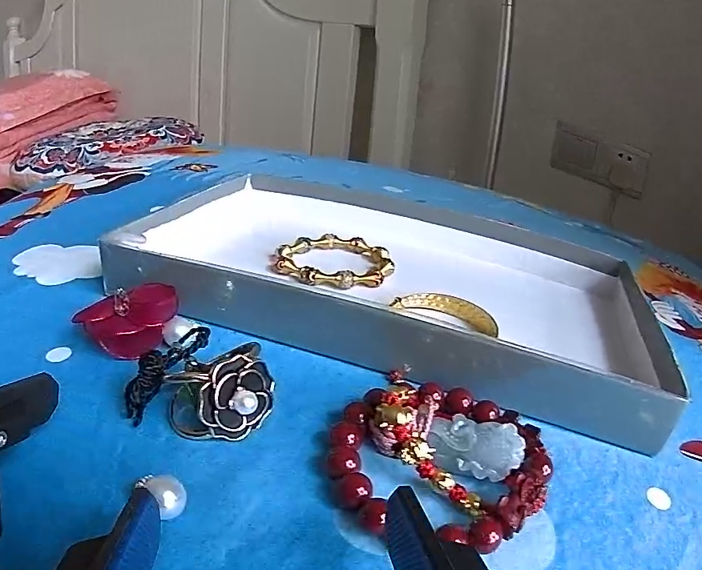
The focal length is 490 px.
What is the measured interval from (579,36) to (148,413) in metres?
0.904

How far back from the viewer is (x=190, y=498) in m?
0.140

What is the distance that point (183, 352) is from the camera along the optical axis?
0.582 feet

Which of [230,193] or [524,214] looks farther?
[524,214]

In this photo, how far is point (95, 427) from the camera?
162 mm

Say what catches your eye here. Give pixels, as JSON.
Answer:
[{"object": "gold bamboo-link bangle", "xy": [334, 268]}]

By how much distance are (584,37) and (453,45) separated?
25.0 cm

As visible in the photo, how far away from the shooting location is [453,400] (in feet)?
0.626

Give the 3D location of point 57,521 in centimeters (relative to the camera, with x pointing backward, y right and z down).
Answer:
(-12.0, -9.0, 7.1)

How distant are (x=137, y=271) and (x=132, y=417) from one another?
9.1 centimetres

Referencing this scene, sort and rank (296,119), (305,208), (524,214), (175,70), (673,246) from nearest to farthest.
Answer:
(305,208) < (524,214) < (673,246) < (296,119) < (175,70)

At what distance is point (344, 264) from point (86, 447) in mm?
196

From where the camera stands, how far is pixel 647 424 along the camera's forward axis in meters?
0.179

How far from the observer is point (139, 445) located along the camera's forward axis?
0.157 metres

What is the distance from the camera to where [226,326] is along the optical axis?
0.232 meters

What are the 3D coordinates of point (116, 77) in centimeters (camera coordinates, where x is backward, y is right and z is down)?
(-121.0, -62.6, -62.3)

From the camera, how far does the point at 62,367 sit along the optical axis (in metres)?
0.191

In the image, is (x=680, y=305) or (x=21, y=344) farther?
(x=680, y=305)
